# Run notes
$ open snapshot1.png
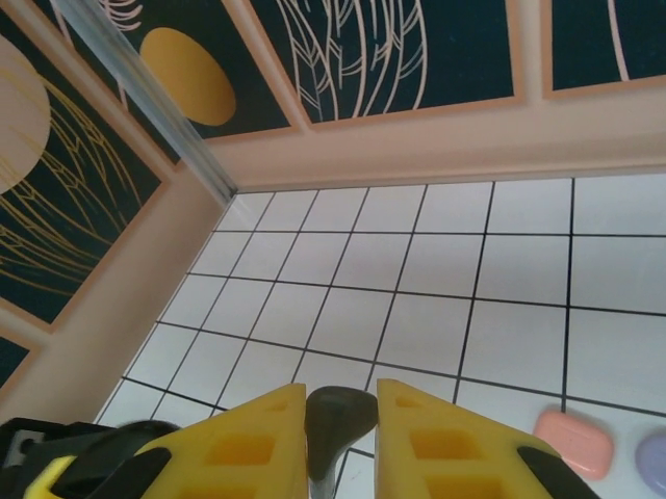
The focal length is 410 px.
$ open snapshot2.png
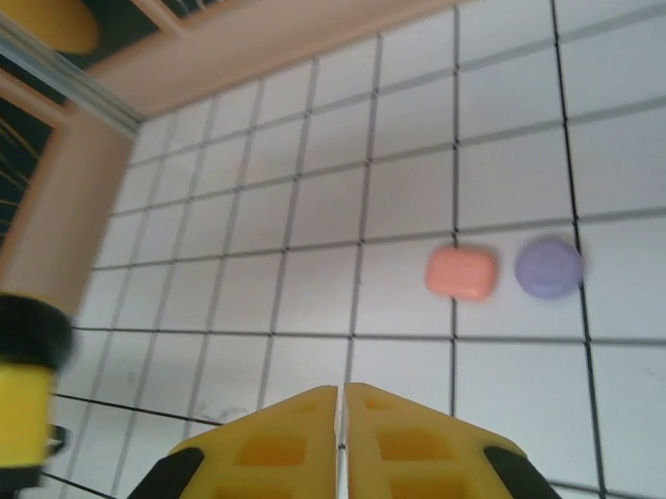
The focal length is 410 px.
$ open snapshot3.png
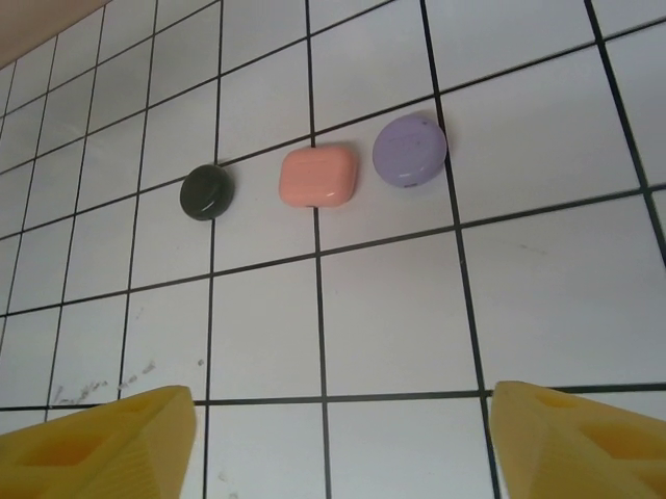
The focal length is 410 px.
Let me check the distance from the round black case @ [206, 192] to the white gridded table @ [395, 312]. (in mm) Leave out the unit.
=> 184
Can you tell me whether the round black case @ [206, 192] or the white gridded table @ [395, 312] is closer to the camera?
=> white gridded table
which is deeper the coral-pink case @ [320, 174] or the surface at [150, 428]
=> coral-pink case @ [320, 174]
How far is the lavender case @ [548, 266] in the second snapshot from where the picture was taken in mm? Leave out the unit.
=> 318
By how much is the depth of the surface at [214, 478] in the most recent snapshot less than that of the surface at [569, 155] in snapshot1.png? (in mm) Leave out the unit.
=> 259
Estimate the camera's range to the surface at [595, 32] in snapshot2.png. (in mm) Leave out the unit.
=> 391
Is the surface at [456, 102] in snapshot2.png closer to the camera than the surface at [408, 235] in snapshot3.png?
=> no
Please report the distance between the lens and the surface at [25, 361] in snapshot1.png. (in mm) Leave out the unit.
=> 589
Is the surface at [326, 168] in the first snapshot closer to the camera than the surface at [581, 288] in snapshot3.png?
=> no
